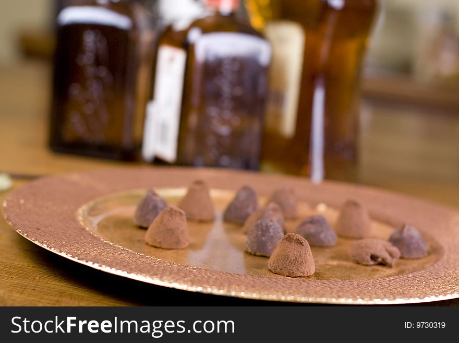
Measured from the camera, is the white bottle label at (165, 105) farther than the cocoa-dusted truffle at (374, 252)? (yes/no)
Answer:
Yes.
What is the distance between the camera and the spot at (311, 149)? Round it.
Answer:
85cm, roughly.
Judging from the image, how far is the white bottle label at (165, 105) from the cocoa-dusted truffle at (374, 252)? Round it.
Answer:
About 30cm.
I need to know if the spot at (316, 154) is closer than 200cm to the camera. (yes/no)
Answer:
Yes.
